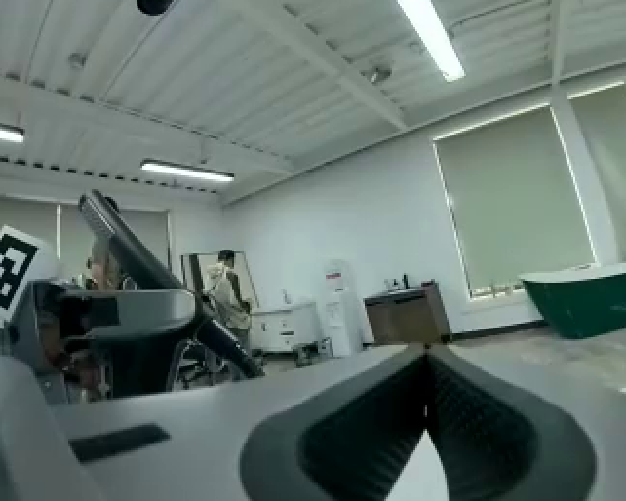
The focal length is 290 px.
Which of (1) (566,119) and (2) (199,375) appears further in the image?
(2) (199,375)

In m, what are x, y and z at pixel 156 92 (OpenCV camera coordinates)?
(-1.636, -1.450, 2.710)

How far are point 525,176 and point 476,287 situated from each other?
1523mm

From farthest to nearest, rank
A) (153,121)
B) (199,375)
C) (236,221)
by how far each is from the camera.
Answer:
(236,221) > (199,375) > (153,121)

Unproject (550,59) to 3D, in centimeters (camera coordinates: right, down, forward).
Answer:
(242.0, -206.2, 199.7)

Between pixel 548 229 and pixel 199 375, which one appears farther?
pixel 199 375

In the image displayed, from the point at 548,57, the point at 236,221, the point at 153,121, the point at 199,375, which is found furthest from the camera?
the point at 236,221

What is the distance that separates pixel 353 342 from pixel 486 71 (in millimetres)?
3903

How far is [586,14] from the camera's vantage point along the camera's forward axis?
4.349 feet

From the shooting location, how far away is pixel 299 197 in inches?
188.23

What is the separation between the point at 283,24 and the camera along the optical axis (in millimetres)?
1796

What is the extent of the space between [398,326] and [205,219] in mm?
3872

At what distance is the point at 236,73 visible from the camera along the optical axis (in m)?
2.54

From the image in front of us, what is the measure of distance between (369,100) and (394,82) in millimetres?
368

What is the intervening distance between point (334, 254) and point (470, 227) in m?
2.00

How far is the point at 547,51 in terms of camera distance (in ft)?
6.41

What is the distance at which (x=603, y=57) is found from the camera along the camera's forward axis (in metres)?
1.67

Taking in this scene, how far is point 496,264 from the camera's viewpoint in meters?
3.05

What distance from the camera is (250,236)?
5.49 metres

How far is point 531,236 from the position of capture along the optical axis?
276.0 cm

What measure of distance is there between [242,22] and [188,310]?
2.51 metres

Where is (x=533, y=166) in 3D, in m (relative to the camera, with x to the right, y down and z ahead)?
(2.535, -0.951, 2.667)
